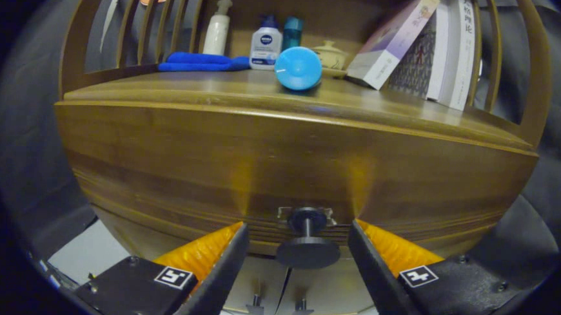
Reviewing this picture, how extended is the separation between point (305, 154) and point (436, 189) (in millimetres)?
100

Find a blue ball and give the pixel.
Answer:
[298,67]

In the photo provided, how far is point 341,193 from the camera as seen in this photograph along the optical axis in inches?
4.76

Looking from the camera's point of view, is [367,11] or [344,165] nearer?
[344,165]

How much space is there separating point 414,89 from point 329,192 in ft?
1.009

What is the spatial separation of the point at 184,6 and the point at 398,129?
43.6 cm

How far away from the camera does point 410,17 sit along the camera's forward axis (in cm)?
18.3

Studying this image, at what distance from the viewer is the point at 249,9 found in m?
0.337

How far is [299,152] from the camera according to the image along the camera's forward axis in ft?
0.352

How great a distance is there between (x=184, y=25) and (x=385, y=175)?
457 mm

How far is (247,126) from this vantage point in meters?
0.102

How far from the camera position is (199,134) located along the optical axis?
4.20 inches

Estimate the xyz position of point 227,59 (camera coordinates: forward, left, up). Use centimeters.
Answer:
(28.7, 8.8, 17.5)

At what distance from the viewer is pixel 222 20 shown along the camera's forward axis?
32.1cm

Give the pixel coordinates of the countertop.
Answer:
[204, 89]

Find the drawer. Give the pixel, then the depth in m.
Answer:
[295, 173], 0.115 m

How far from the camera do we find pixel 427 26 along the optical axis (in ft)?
0.688

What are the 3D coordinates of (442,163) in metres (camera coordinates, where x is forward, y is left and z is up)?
(0.103, -0.102, -0.006)

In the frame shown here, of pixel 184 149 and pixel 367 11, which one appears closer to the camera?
pixel 184 149

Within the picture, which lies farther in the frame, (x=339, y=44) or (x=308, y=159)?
(x=339, y=44)
